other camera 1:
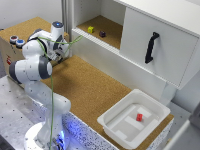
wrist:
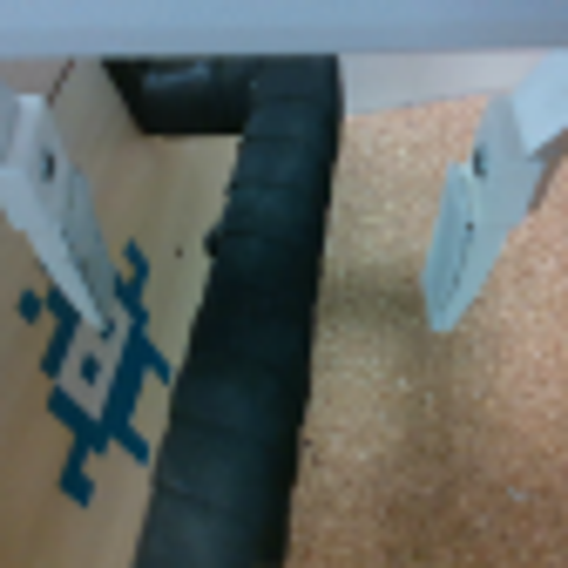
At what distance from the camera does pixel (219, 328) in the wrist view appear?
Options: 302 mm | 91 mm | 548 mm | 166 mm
166 mm
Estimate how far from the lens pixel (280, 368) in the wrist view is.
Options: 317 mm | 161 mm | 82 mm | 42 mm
161 mm
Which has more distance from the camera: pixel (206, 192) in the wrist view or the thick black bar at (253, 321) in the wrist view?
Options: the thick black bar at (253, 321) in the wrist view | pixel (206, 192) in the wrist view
pixel (206, 192) in the wrist view
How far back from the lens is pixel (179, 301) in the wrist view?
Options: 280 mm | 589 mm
280 mm
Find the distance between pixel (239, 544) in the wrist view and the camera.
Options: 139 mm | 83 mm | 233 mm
139 mm
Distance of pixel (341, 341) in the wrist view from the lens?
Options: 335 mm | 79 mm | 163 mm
335 mm
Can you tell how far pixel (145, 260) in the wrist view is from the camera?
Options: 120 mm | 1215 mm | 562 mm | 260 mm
260 mm
